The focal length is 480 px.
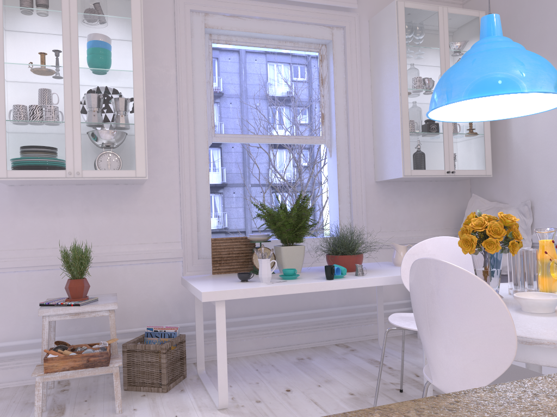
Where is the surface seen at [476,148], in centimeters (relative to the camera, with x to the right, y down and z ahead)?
(153, -47, 373)

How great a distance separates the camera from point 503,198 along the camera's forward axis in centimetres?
384

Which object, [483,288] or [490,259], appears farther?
[490,259]

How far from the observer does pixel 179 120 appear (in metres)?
3.36

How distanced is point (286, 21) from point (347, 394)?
270 cm

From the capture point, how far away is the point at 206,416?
2395mm

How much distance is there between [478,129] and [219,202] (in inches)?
156

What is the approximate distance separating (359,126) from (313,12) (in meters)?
0.95

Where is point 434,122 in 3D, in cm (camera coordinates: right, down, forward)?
(117, -64, 361)

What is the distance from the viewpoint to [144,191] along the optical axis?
3288 millimetres

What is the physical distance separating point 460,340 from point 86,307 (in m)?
2.01

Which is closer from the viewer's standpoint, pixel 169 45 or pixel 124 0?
pixel 124 0

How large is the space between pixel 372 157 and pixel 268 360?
5.81ft

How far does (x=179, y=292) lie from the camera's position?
11.0 ft

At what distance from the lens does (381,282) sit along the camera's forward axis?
107 inches

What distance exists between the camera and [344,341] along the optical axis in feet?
12.0

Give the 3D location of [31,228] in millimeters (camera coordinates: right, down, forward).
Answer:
(-1564, 126, 3052)

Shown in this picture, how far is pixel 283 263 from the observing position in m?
3.00

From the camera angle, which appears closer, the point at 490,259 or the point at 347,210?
the point at 490,259

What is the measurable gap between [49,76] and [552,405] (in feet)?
9.78

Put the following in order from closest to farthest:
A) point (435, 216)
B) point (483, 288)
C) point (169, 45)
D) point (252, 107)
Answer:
point (483, 288)
point (169, 45)
point (252, 107)
point (435, 216)

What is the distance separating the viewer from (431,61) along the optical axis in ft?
11.9

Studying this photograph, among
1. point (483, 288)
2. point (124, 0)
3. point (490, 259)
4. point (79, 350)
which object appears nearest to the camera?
point (483, 288)
